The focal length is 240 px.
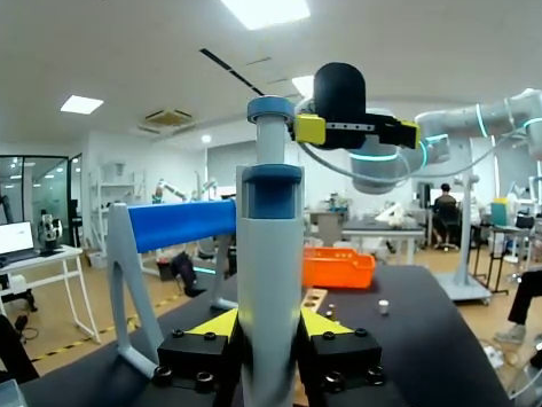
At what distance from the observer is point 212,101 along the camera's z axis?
3.619m

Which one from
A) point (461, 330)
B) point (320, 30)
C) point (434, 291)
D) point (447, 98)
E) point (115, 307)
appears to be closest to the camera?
point (115, 307)

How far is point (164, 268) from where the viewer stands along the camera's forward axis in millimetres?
2892

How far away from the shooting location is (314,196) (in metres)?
5.510

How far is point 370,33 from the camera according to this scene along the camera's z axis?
1864 mm

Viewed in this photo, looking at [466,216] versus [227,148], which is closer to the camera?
[466,216]

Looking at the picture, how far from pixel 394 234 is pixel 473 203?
401.5 centimetres

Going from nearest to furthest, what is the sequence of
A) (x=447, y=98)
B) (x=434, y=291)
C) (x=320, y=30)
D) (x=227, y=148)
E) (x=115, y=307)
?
(x=115, y=307)
(x=434, y=291)
(x=320, y=30)
(x=447, y=98)
(x=227, y=148)

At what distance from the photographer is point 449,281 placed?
2.024 metres

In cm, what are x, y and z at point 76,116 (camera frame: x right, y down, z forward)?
(-325.5, -154.3, 293.3)

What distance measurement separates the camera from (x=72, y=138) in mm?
3829

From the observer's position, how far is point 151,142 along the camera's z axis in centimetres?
506.2

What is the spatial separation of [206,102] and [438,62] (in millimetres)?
3442

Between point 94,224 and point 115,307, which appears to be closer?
point 115,307

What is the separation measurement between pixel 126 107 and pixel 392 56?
385.2cm

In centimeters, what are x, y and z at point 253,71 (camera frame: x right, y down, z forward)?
(-21.1, -168.8, 278.3)

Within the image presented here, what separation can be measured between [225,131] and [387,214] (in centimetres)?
388.7

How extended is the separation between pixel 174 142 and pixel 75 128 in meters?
2.516

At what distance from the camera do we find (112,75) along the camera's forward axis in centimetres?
218.5

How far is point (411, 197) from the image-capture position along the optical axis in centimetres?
486.5

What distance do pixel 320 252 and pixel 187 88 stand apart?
10.347 feet

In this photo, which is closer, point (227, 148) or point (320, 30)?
point (320, 30)

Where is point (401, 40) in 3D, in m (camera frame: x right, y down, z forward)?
(1.366, -1.738, 1.863)
